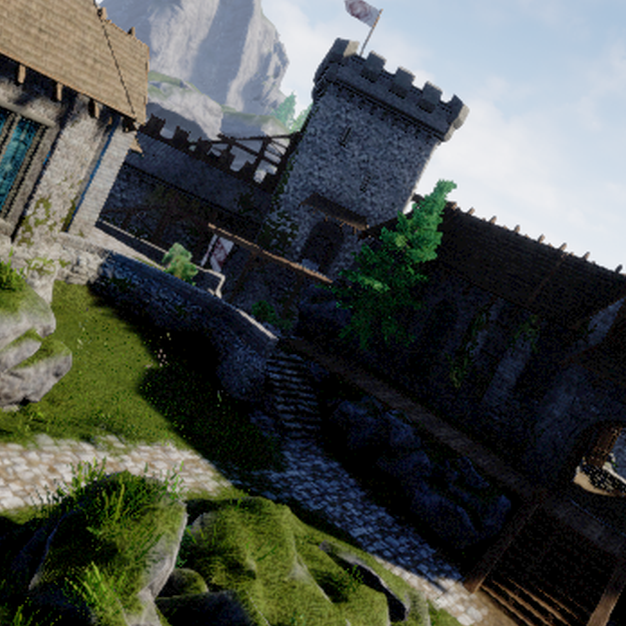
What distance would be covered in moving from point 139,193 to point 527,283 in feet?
102

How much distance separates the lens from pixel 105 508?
934 cm

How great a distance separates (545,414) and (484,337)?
17.6ft

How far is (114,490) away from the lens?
1017 centimetres

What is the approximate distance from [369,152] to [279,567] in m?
37.1

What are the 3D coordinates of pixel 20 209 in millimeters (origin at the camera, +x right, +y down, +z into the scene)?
(-9858, -3615, 19506)

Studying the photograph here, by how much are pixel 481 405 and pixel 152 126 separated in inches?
1292

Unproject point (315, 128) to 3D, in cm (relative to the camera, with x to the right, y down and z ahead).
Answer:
(27, -1456, 4353)

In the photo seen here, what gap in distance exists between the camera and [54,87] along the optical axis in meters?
18.0

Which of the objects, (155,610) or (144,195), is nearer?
(155,610)

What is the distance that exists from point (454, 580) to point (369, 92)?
35646 millimetres

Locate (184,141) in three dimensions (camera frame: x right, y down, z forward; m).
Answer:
(-10.17, -13.88, 44.87)

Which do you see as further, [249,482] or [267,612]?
[249,482]

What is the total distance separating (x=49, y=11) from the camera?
17.8m

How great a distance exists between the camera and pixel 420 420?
76.5 feet

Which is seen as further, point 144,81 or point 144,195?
point 144,195

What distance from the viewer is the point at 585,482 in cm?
2990

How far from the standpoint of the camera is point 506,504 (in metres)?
19.6

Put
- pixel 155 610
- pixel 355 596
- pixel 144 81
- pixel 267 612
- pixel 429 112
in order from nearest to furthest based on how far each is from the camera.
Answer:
pixel 155 610 → pixel 267 612 → pixel 355 596 → pixel 144 81 → pixel 429 112

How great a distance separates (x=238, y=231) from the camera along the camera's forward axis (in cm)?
4715

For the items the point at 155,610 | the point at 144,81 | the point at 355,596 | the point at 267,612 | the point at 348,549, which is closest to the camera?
the point at 155,610

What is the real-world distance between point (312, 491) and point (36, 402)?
27.0ft

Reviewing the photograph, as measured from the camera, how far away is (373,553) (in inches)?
646
